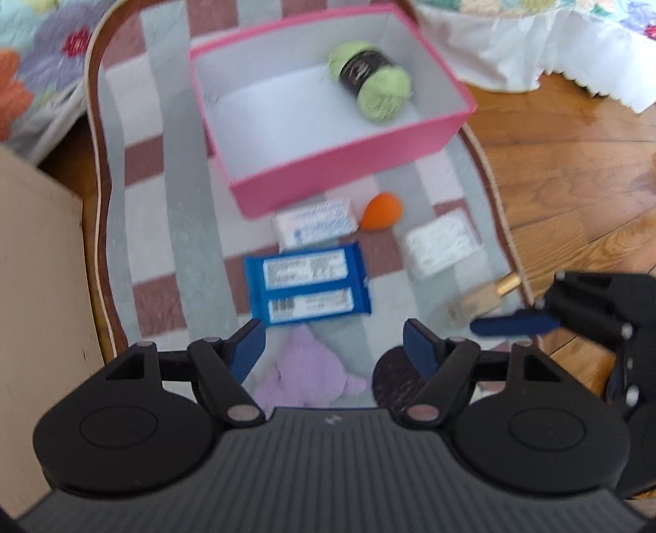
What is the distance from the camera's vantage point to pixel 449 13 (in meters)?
0.316

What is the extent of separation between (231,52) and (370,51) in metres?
0.180

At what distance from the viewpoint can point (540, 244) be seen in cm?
39.7

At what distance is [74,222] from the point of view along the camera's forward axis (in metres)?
0.309

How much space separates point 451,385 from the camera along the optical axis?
6.9cm

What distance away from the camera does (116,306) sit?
0.319 meters

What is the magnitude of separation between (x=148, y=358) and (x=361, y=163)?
297 millimetres

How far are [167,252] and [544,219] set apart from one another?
21.88 inches

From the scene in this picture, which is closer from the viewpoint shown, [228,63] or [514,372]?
[514,372]

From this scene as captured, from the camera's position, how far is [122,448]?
0.137 ft

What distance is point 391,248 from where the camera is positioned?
366 millimetres

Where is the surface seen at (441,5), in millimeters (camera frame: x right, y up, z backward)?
(158, 357, -304)

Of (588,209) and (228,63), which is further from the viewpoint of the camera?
(588,209)

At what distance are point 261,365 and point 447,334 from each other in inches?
8.89

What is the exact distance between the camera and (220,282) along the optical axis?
340mm

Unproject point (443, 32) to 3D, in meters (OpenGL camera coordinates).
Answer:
(0.176, 0.348, -0.358)

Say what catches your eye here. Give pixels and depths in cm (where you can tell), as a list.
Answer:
- orange egg-shaped sponge [381, 211]: 34.2 cm
- black band [358, 69]
- lilac knitted soft toy [306, 369]: 29.8 cm
- white paper-wrapped bar [314, 224]: 34.1 cm
- open pink cardboard box [328, 172]: 31.3 cm
- white packet [443, 242]: 34.7 cm

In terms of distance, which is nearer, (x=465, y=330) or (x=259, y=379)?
(x=259, y=379)
